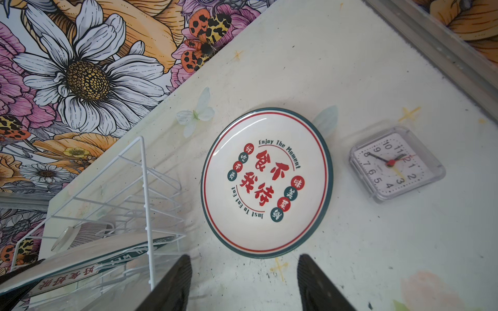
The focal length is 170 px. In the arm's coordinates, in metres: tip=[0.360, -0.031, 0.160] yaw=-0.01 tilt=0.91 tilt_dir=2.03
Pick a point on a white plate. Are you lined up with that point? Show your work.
White plate: pixel (261, 219)
Going straight down, the gripper lands at: (297, 243)
Offset right in the image ≈ -0.051 m
Offset up in the image ≈ 0.025 m
Image right, in the arm's axes = (cos(yaw), sin(yaw)) = (cos(-0.01), sin(-0.01)) = (1.000, -0.010)
Image up, in the arm's axes = (-sin(yaw), cos(yaw)) = (0.010, 1.000)
Move = offset right × image right + offset up × image up = -0.051 × (1.000, -0.010) + 0.025 × (0.010, 1.000) = (-0.051, 0.026) m
Target = tip + move = (0.360, -0.031) + (-0.051, 0.026) = (0.309, -0.005) m
Distance to move = √((-0.051)² + 0.026²) = 0.057 m
Lined up (within 0.02 m)? 0.057 ≥ 0.02, so no
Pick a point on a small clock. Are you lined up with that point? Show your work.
Small clock: pixel (395, 165)
Going straight down, the gripper lands at: (297, 243)
Offset right in the image ≈ 0.103 m
Offset up in the image ≈ 0.071 m
Image right, in the arm's axes = (cos(yaw), sin(yaw)) = (cos(-0.01), sin(-0.01)) = (1.000, -0.010)
Image up, in the arm's axes = (-sin(yaw), cos(yaw)) = (0.010, 1.000)
Move = offset right × image right + offset up × image up = 0.103 × (1.000, -0.010) + 0.071 × (0.010, 1.000) = (0.104, 0.070) m
Target = tip + move = (0.360, -0.031) + (0.104, 0.070) = (0.464, 0.039) m
Distance to move = √(0.104² + 0.070²) = 0.125 m
Lined up (within 0.02 m)? 0.125 ≥ 0.02, so no
